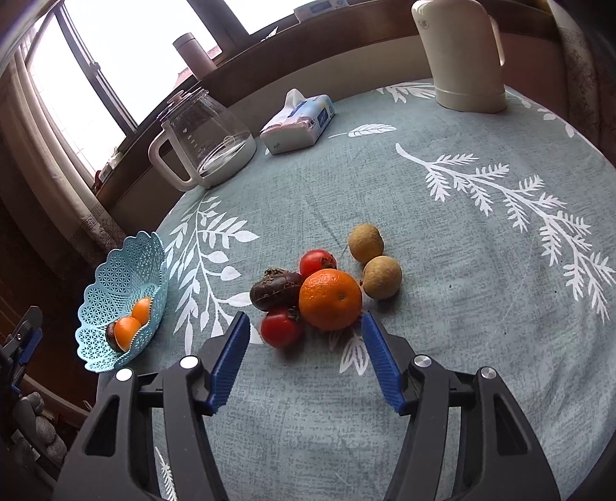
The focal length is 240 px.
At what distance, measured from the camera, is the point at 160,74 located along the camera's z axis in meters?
0.540

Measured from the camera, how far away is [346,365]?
0.134 m

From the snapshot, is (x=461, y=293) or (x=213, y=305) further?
(x=213, y=305)

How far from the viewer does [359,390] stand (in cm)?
12.0

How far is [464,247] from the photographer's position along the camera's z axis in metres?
0.140

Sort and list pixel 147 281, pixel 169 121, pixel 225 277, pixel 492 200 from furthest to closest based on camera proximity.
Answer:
pixel 169 121 > pixel 147 281 > pixel 225 277 > pixel 492 200

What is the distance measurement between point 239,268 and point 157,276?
0.163 m

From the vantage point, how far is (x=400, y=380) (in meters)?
0.067

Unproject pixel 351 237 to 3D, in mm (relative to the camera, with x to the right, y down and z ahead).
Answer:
(33, -13, 170)

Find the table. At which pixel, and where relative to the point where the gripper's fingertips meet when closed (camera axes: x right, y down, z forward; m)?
[362, 424], offset (0.031, 0.059, -0.023)

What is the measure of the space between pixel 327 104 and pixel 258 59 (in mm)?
260

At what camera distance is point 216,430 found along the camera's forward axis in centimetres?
13.2

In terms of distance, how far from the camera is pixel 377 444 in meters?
0.093

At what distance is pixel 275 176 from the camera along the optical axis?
12.39 inches

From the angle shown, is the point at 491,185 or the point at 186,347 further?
the point at 186,347

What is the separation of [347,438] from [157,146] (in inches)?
19.17

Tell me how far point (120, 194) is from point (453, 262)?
3.563 feet

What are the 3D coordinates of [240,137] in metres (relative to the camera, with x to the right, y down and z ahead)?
(-0.130, -0.232, 0.418)
